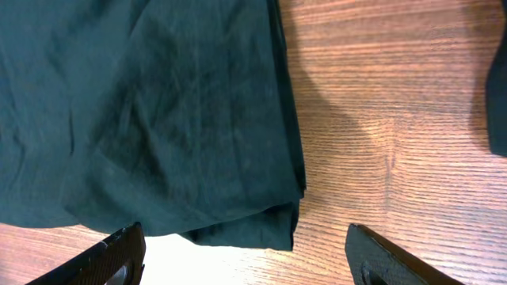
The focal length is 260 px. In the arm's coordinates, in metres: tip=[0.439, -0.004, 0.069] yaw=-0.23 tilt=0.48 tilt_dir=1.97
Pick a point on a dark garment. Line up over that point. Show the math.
Dark garment: at (497, 78)
Going straight down, the gripper lands at: (274, 204)
Error right in the picture ≈ 0.106 m
Error up in the picture ≈ 0.066 m
Picture right, in the arm's axes = (cos(yaw), sin(yaw)) = (cos(-0.23), sin(-0.23)) = (0.974, -0.228)
Picture up, in the arm's axes = (-sin(yaw), cos(yaw)) = (0.228, 0.974)
Move = error right × picture right + error up × picture up = 0.106 × (0.974, -0.228) + 0.066 × (0.228, 0.974) = (0.118, 0.040) m
Target = tip + move = (0.439, -0.004) + (0.118, 0.040) = (0.557, 0.036) m
Length of the move = √(0.118² + 0.040²) = 0.125 m
Lined up before the move (within 0.02 m)? 0.125 ≥ 0.02, so no
